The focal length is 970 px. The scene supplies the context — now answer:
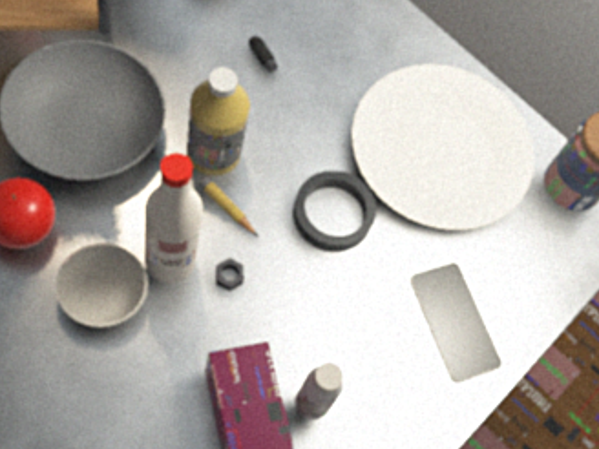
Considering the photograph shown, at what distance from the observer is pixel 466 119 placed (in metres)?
1.281

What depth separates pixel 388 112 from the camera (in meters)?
1.261

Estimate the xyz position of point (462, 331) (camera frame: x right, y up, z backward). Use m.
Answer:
(0.196, -0.128, -1.148)

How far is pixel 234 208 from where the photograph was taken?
116.4 centimetres

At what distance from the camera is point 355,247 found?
1180 millimetres

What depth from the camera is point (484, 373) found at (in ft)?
3.705

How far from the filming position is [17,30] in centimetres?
124.1

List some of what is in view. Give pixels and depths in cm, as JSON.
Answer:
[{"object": "bottle", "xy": [320, 391], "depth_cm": 100.6}, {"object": "bowl", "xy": [83, 108], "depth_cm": 120.3}]

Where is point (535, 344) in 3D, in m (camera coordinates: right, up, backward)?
(0.288, -0.146, -1.164)

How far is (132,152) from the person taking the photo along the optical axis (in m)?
1.175

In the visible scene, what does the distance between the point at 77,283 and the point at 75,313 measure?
4.0 centimetres

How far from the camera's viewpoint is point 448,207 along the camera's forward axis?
1216 mm
